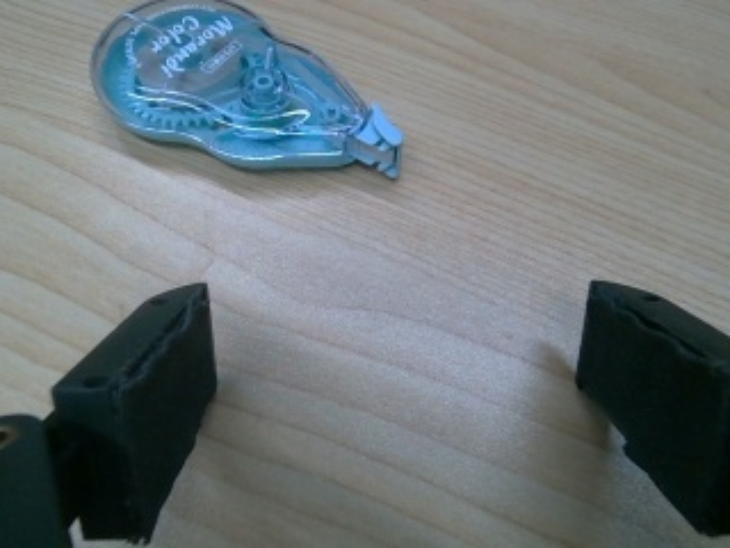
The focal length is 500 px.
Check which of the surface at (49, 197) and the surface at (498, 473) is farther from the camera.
the surface at (49, 197)
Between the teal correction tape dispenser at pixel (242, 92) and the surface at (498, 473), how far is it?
4.3 in
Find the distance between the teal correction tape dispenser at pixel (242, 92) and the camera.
5.1 in
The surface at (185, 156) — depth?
5.3 in
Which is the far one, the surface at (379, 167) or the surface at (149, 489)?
the surface at (379, 167)
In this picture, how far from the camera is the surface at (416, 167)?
5.3 in
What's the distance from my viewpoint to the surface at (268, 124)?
5.0 in
